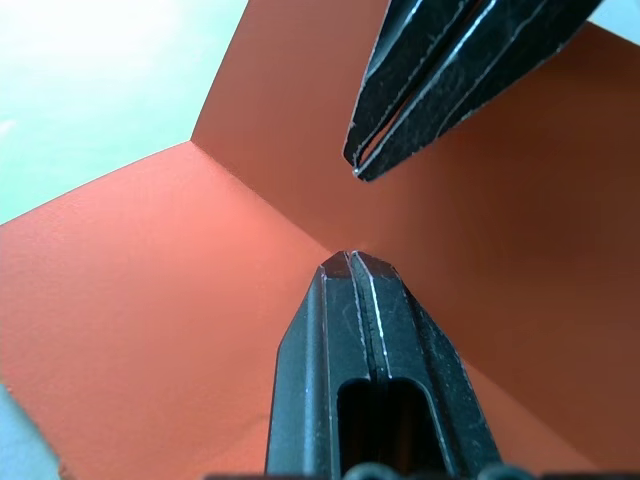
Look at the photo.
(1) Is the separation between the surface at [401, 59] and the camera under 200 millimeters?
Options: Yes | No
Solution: Yes
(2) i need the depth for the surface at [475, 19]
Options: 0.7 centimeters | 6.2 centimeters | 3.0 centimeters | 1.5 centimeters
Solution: 6.2 centimeters
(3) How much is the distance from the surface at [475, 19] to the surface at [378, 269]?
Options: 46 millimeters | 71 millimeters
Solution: 46 millimeters
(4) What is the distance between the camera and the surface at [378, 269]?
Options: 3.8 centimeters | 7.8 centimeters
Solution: 7.8 centimeters
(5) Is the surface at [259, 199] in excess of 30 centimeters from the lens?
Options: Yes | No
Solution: No
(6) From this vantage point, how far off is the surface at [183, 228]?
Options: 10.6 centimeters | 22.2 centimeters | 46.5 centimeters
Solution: 10.6 centimeters
